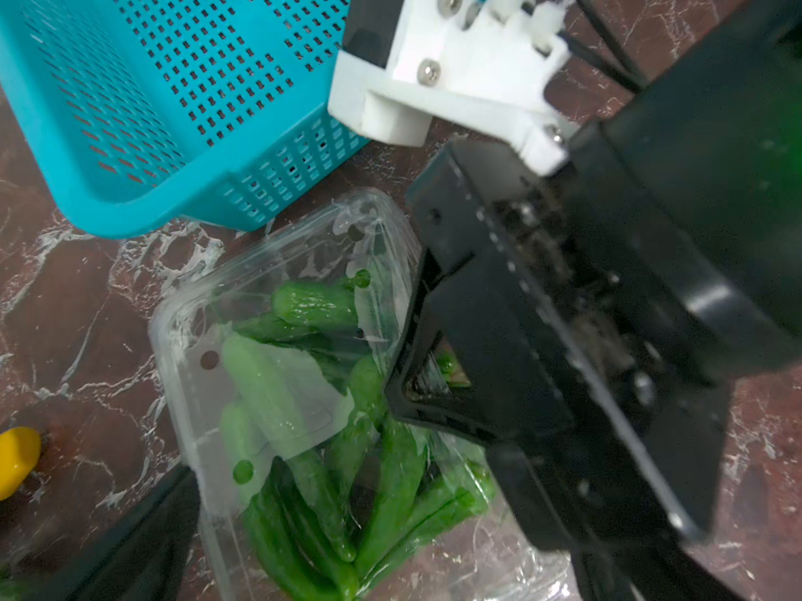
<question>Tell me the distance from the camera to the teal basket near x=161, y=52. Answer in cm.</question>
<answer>28.7</answer>
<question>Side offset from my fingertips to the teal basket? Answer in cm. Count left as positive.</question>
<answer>16.8</answer>
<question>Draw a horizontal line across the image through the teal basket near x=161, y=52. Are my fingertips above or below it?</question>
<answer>below</answer>
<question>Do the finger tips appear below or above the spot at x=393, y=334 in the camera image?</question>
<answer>below</answer>
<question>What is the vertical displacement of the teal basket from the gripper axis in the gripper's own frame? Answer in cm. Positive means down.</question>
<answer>-10.2</answer>
